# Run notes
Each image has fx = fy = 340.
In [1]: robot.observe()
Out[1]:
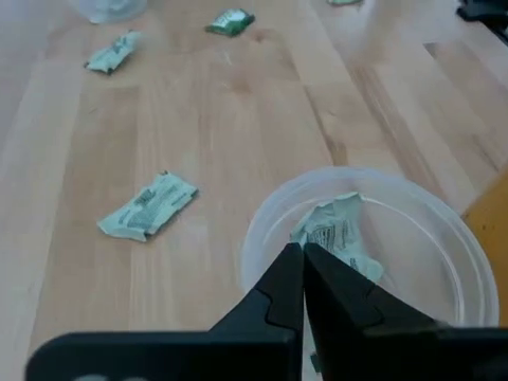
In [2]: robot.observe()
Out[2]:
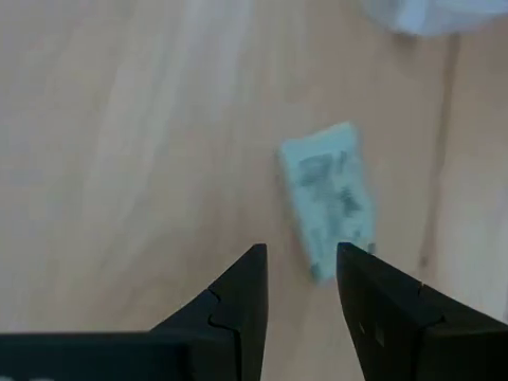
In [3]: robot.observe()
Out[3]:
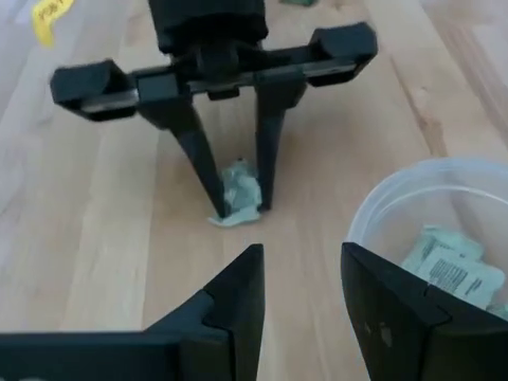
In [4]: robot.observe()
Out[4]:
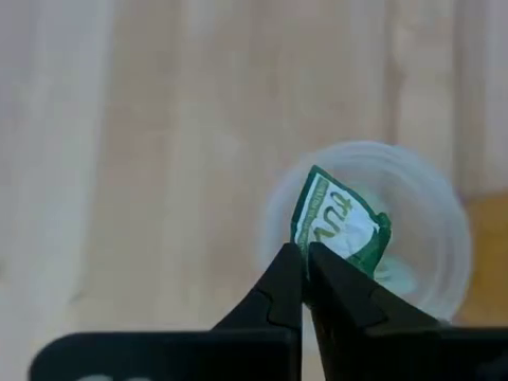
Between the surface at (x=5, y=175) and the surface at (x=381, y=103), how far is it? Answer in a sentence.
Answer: Taking depth into account, the surface at (x=381, y=103) and the surface at (x=5, y=175) are 24 cm apart.
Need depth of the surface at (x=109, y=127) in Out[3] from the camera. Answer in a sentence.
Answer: Measured from the camera, the surface at (x=109, y=127) in Out[3] is 27 cm away.
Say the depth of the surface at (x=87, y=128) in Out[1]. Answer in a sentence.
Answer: The estimated depth of the surface at (x=87, y=128) in Out[1] from the camera is 27 cm.
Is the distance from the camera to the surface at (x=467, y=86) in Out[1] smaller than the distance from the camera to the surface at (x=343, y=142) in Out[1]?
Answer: No.
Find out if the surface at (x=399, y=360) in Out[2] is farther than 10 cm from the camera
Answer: No.
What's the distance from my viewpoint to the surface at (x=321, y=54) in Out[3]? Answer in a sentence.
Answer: Relative to the camera, the surface at (x=321, y=54) in Out[3] sits at a depth of 19 cm.
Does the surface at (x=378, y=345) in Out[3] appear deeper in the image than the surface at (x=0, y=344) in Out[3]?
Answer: Yes.
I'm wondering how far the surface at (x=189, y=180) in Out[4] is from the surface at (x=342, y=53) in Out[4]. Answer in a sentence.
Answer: Going straight from the surface at (x=342, y=53) in Out[4] to the surface at (x=189, y=180) in Out[4] covers 13 cm.
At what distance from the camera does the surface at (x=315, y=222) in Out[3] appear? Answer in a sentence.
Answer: Relative to the camera, the surface at (x=315, y=222) in Out[3] sits at a depth of 20 cm.
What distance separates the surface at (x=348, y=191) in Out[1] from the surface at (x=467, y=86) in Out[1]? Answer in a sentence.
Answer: Measured in 3D, the distance from the surface at (x=348, y=191) in Out[1] to the surface at (x=467, y=86) in Out[1] is 22 cm.
